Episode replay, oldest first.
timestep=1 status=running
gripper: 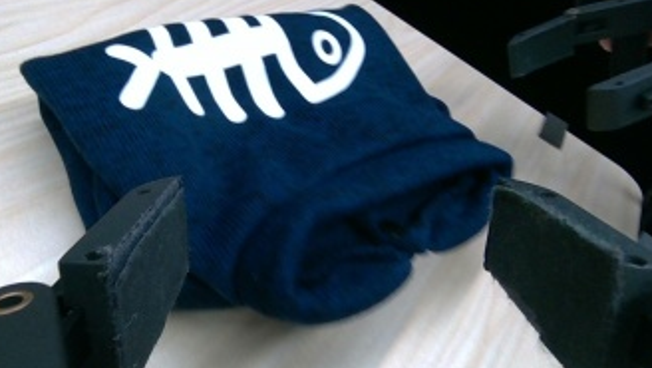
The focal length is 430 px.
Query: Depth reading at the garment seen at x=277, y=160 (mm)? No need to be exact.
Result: From the viewpoint of this photo, the garment seen at x=277, y=160 is 181 mm away.
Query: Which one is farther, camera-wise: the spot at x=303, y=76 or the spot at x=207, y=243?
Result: Between the spot at x=207, y=243 and the spot at x=303, y=76, the one that lies farther from the camera is the spot at x=303, y=76.
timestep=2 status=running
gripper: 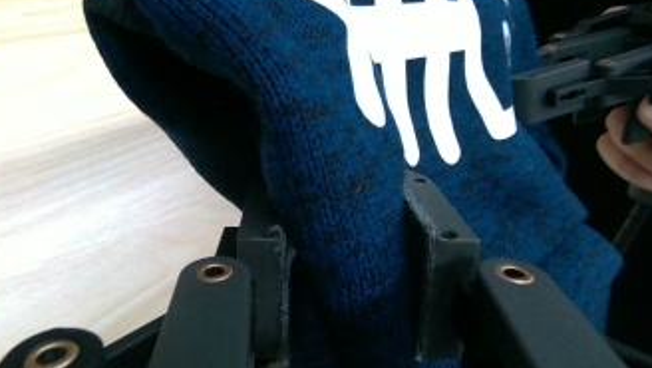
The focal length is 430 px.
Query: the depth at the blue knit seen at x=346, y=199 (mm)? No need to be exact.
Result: The z-distance from the camera to the blue knit seen at x=346, y=199 is 76 mm.
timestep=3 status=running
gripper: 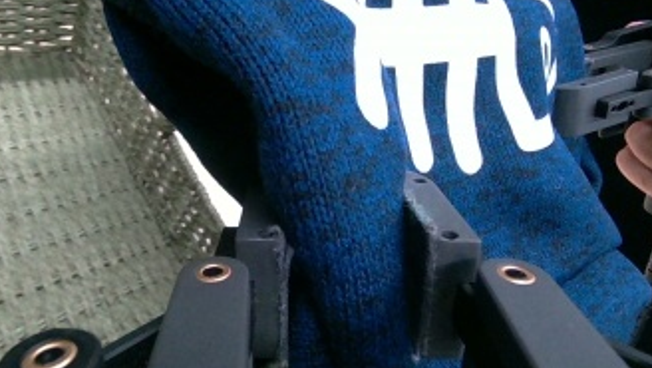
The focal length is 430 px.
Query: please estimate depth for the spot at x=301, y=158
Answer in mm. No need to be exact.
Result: The estimated depth of the spot at x=301, y=158 from the camera is 74 mm.
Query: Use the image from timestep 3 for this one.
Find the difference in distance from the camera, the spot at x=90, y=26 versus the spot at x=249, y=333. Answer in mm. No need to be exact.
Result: The range offset of the spot at x=90, y=26 beyond the spot at x=249, y=333 is 246 mm.
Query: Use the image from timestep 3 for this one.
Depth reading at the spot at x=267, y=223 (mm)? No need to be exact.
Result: The camera sees the spot at x=267, y=223 at a depth of 79 mm.
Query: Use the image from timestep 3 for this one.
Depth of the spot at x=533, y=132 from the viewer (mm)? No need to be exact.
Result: The spot at x=533, y=132 sits 149 mm from the camera.
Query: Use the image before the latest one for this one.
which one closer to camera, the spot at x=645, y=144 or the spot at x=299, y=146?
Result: In the comparison between the spot at x=645, y=144 and the spot at x=299, y=146, the closer to the camera is the spot at x=299, y=146.
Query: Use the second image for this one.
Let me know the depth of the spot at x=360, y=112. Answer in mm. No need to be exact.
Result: From the lens, the spot at x=360, y=112 is about 84 mm away.
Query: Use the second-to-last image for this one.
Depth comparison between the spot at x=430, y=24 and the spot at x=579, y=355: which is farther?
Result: Comparing the spot at x=430, y=24 with the spot at x=579, y=355, the object at greater depth is the spot at x=430, y=24.
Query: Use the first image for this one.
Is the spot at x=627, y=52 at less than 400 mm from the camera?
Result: yes
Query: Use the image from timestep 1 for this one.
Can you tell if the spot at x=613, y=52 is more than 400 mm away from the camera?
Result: no
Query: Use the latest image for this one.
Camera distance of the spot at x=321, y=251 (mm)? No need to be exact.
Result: The scene depth at the spot at x=321, y=251 is 76 mm.
